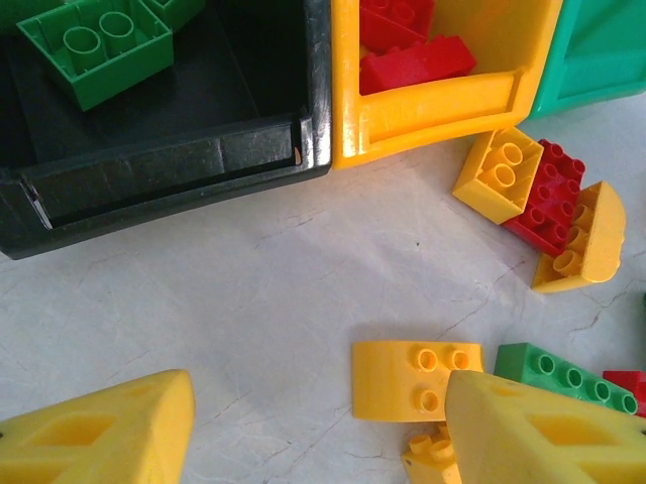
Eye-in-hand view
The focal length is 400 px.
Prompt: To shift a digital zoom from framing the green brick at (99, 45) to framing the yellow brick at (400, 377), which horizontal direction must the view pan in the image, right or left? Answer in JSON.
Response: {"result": "right"}

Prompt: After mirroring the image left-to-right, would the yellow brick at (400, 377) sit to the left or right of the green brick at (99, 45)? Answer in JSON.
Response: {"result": "left"}

